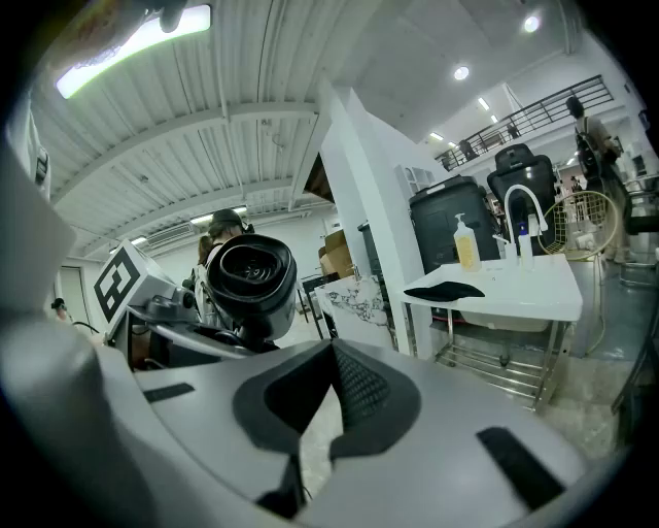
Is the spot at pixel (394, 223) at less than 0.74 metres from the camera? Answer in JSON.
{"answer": false}

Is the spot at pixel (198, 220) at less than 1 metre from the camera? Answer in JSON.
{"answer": false}

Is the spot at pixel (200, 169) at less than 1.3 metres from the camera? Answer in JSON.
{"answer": false}

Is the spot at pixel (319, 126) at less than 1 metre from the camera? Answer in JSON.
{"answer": false}

